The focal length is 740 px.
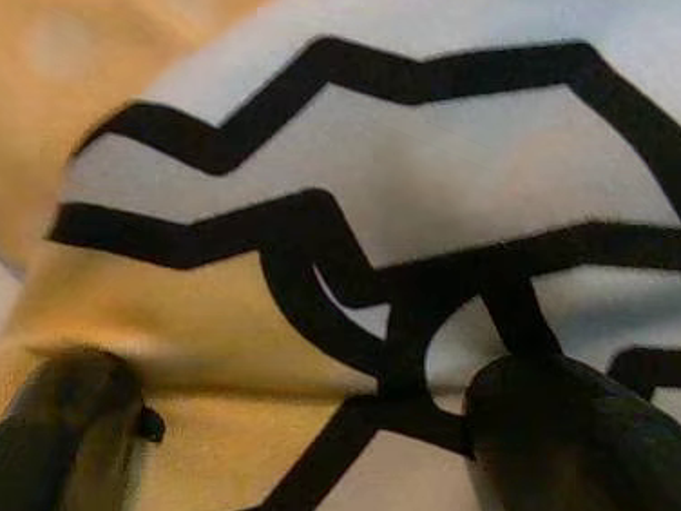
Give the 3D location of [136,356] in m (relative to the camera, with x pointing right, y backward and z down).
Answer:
(-0.028, -0.097, 0.014)

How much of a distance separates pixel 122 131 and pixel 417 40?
0.127ft

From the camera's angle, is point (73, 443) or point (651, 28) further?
point (651, 28)

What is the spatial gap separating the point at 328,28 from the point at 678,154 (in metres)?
0.045

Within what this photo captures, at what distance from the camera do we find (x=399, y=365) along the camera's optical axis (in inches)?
3.95

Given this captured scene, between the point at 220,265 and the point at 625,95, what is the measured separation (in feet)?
0.177

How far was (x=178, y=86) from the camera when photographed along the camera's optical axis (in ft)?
0.312

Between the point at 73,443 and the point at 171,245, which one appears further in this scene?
the point at 171,245

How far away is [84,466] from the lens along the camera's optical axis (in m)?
0.073

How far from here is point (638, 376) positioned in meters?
0.098

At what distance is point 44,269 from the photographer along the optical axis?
3.90 inches

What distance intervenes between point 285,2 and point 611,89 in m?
0.041

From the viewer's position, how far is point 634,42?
0.316 ft

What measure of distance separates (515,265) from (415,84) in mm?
26

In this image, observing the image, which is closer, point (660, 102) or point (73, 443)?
point (73, 443)

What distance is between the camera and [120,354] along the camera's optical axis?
0.318 feet

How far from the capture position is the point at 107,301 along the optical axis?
3.80 inches

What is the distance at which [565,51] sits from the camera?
94 millimetres

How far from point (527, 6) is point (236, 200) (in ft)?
0.139

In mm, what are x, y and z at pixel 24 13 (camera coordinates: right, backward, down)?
(-47, -107, -36)

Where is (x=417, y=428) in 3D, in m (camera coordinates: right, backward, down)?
(0.010, -0.101, 0.024)
